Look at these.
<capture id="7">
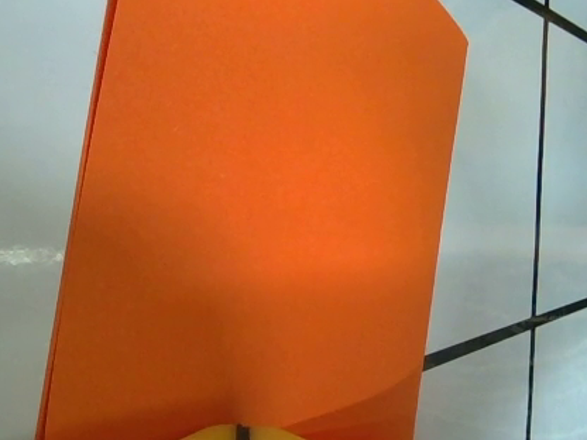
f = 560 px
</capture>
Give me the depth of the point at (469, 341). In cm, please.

15.9 cm

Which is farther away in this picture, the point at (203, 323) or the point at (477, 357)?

The point at (477, 357)

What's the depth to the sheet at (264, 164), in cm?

9.9 cm

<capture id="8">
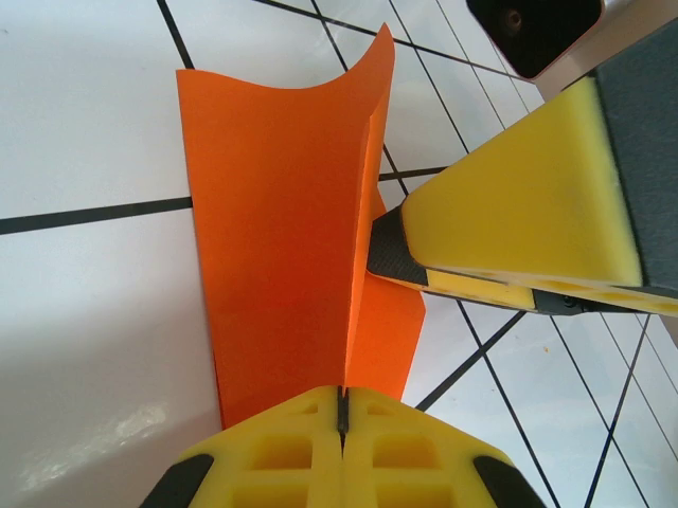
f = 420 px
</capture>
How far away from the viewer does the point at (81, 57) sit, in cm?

12.7 cm

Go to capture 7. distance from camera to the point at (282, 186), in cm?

10.2 cm

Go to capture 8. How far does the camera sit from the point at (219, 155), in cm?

14.6 cm

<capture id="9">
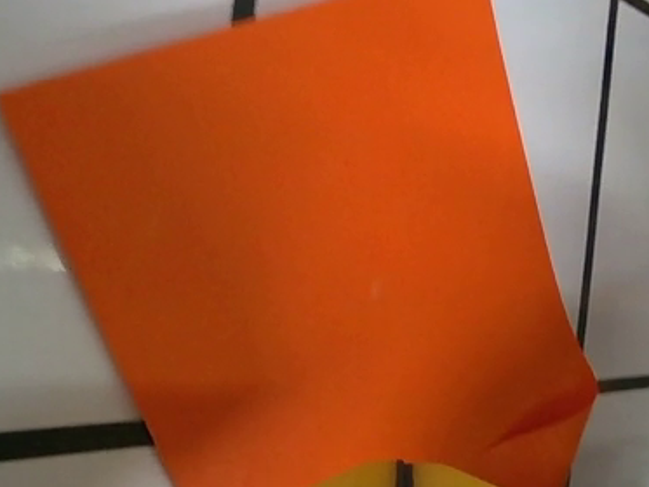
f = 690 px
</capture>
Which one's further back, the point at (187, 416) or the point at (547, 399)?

The point at (547, 399)

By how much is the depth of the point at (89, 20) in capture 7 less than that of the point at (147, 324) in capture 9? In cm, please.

2.7 cm

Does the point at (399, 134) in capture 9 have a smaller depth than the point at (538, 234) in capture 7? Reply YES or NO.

YES

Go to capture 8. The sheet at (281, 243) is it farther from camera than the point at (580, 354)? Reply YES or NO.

NO

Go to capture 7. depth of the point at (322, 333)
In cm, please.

11.2 cm

